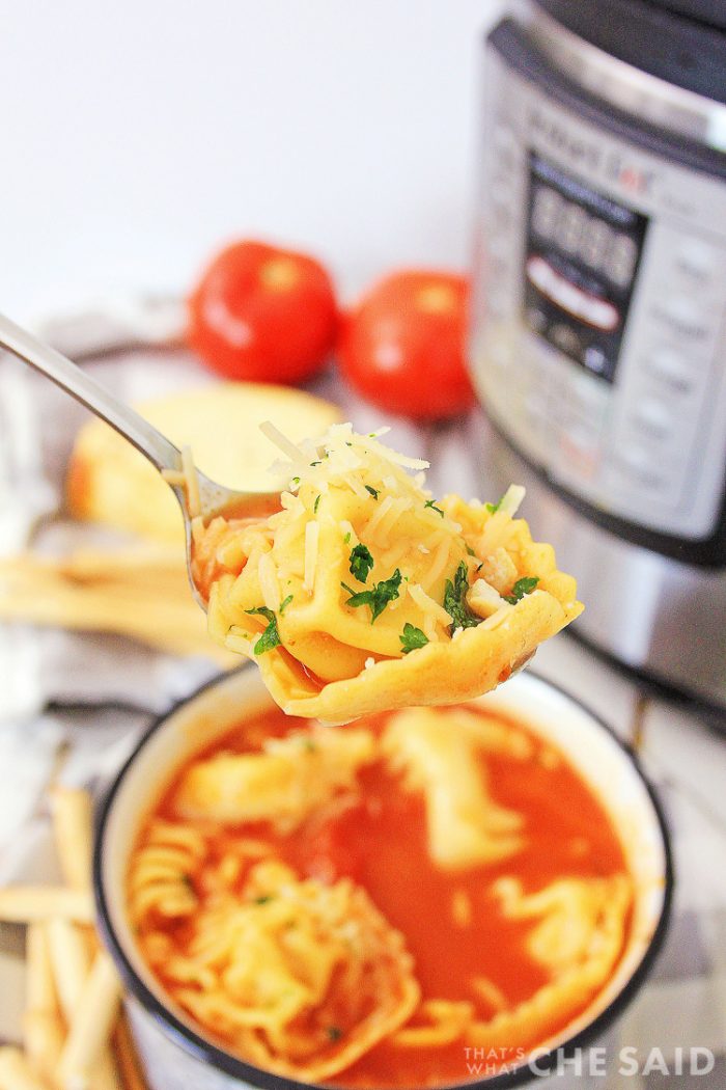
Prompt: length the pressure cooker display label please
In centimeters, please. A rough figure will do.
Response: 7 cm.

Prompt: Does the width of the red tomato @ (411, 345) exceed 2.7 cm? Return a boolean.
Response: true

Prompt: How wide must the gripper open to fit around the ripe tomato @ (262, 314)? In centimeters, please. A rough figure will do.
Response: About 7 cm across.

